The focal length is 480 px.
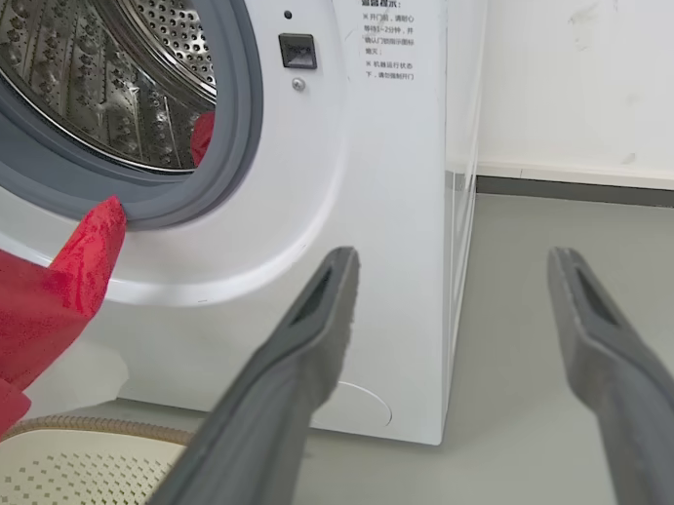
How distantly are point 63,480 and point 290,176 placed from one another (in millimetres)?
434

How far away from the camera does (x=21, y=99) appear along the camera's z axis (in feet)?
1.786

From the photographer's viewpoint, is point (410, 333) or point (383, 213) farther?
point (410, 333)

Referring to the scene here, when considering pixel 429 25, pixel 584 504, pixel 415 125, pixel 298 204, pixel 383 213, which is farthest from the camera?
pixel 584 504

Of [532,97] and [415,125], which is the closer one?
[415,125]

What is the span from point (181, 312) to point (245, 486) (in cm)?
47.0

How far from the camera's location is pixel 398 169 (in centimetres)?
33.0

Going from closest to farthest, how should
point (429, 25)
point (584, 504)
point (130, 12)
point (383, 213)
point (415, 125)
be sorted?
point (429, 25), point (415, 125), point (383, 213), point (584, 504), point (130, 12)

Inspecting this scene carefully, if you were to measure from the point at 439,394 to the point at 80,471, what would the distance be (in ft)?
1.276

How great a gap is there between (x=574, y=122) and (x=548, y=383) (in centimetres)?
50.4

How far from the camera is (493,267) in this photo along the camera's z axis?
2.685ft

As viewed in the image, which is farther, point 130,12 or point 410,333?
point 130,12

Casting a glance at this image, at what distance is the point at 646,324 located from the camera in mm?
667

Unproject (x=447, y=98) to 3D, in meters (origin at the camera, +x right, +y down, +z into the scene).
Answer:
(0.068, -0.097, 0.290)

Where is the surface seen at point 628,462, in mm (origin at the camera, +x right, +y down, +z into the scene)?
(42, 31, 62)

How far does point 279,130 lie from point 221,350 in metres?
0.275

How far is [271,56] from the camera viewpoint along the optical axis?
0.329 meters

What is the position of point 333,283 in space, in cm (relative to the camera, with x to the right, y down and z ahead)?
(-0.1, 0.6, 10.1)

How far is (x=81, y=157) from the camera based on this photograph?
548 mm

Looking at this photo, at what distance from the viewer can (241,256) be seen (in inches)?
18.36

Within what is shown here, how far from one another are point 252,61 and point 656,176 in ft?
2.726

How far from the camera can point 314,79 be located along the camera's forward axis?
0.328m

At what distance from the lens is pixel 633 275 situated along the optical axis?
29.46 inches
